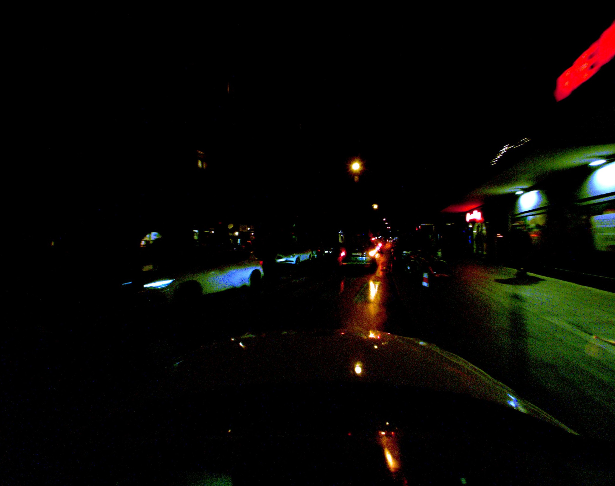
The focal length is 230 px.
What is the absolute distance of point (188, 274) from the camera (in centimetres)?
587

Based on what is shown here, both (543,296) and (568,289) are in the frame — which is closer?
(543,296)

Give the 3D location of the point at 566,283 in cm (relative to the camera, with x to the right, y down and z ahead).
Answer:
(730, 119, 659)

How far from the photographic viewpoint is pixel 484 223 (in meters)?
15.7

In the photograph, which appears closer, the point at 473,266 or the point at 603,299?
the point at 603,299

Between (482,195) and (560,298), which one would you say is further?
(482,195)

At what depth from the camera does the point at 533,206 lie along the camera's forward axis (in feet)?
29.6

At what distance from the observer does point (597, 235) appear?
20.2 feet

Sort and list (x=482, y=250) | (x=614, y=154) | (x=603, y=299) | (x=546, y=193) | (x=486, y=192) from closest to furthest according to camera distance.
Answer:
(x=603, y=299) < (x=614, y=154) < (x=546, y=193) < (x=486, y=192) < (x=482, y=250)

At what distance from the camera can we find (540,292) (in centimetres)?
573

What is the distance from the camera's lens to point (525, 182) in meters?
8.81

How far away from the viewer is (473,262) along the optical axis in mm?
12779

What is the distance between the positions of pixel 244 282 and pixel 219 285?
1165 millimetres

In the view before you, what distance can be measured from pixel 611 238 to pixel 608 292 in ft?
4.45

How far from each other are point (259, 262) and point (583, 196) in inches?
398

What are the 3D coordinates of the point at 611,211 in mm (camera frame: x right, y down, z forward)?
(7477, -743, 5745)

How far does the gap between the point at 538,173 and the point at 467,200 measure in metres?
5.60

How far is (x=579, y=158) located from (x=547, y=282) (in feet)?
11.5

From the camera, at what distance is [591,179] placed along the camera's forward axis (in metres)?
6.29

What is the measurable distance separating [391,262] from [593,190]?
8.54 meters

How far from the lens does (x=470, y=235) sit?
16.9 meters

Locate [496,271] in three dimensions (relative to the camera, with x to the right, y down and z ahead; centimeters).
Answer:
(752, 120, 937)

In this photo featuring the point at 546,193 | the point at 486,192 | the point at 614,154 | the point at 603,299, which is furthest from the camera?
the point at 486,192
